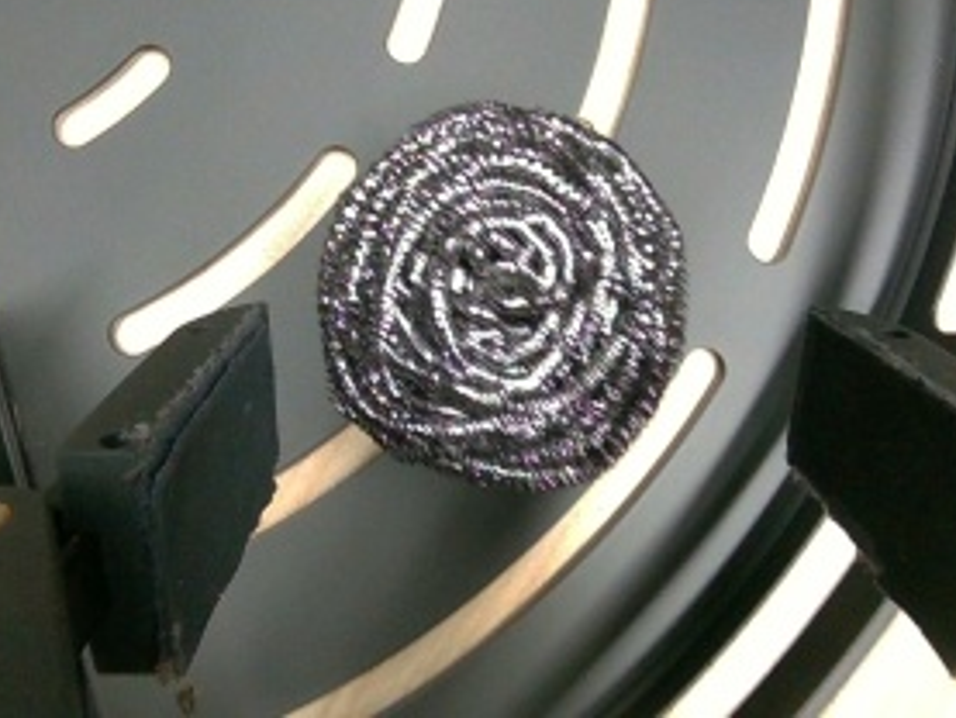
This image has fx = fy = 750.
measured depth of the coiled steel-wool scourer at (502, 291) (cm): 10.4
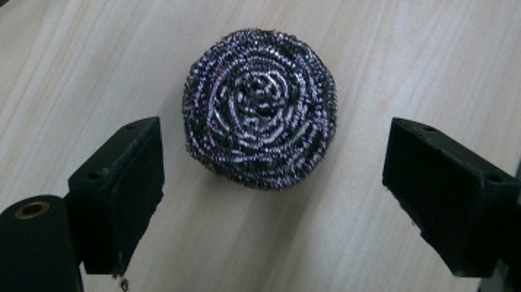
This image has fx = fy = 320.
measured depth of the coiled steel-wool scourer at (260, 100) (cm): 10.5
